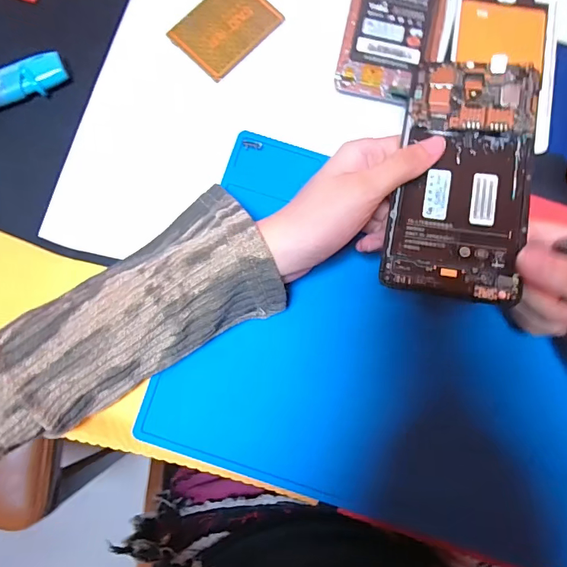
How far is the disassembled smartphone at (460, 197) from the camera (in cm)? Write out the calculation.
Opposite edges: (495, 58), (468, 299)
Real size across the view ≈ 13.8 cm
Size in pixels = √((495 - 468)² + (299 - 58)²) = 243 px
Focal length ≈ 430 px
Distance = focal length · real size / size in pixels = 430 · 13.8 / 243 = 24.4 cm
